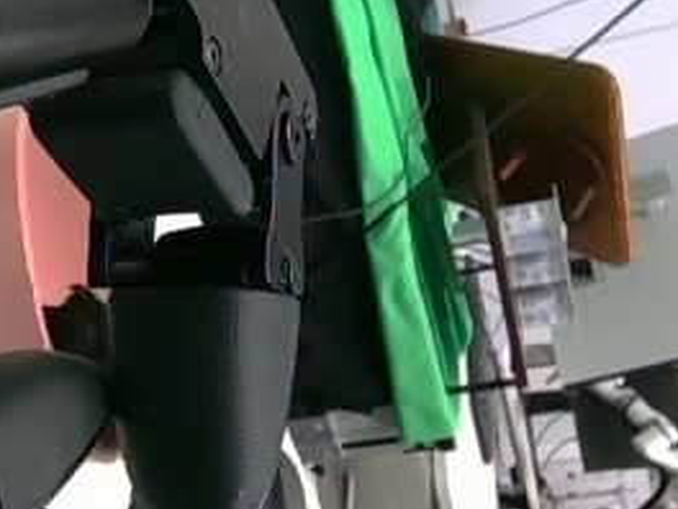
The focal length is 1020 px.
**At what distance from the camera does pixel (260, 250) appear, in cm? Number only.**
13.6

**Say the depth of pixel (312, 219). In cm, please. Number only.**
104.9

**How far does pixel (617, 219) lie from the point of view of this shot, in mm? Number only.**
1200

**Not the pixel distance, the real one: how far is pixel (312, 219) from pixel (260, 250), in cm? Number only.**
91.3

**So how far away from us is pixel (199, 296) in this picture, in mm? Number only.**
131

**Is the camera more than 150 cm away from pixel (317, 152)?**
no

